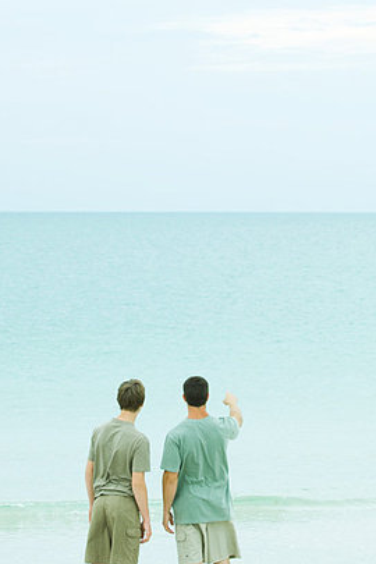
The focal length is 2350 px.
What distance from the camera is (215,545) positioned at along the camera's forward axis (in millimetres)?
12152

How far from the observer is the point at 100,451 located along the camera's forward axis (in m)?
11.9

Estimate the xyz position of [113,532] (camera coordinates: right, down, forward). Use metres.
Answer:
(-0.38, 1.28, 11.97)

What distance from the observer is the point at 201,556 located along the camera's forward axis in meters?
12.1

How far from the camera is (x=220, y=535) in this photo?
12.2 m

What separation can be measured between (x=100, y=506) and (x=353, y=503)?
11.9 meters

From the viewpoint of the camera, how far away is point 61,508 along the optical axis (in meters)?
23.2

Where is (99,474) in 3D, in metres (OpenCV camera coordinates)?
(-0.45, 0.99, 12.05)

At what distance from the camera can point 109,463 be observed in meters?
11.9

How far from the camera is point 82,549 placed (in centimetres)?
1870

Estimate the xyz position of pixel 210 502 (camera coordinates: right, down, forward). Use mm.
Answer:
(118, 1131, 12068)

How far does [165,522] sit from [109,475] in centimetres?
39

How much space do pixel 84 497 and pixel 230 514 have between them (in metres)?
13.0

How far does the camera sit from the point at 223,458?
39.9 ft

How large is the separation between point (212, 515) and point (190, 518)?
0.12 m

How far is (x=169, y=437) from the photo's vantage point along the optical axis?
1199 cm
